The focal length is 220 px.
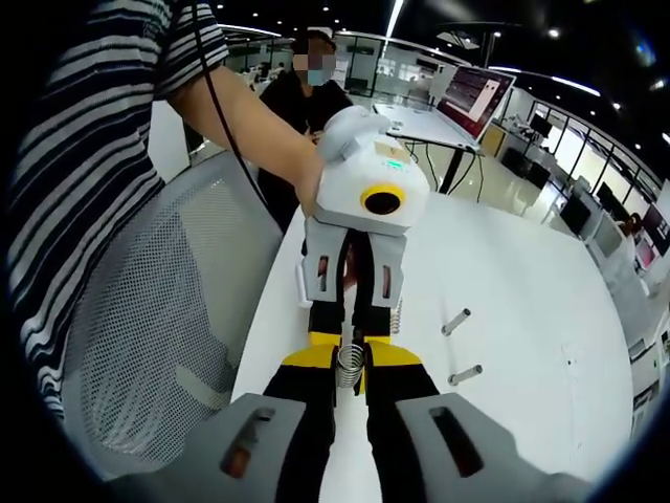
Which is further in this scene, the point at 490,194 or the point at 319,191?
the point at 490,194

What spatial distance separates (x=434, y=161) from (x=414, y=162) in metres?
3.053

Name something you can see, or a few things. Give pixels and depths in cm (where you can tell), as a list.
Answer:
- mesh chair (179, 326)
- spring (348, 362): 11.5 cm

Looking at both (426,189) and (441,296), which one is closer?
(426,189)

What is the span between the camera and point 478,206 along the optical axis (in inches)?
21.68

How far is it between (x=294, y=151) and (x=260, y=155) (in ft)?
0.139

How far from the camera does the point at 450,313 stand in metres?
0.301

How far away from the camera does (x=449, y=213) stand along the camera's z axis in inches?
19.58

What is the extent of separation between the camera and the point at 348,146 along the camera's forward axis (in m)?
0.134

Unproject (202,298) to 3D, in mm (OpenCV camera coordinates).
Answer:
(-164, 59, 216)

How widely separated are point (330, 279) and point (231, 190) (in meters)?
0.206

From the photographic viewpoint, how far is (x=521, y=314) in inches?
12.00

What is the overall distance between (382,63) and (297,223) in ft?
17.993

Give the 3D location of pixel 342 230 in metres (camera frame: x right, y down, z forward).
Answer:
(0.000, -0.014, 0.173)

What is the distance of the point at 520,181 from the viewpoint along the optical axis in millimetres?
3392

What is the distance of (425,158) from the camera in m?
2.575

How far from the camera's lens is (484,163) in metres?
3.471

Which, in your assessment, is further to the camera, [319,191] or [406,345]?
[406,345]
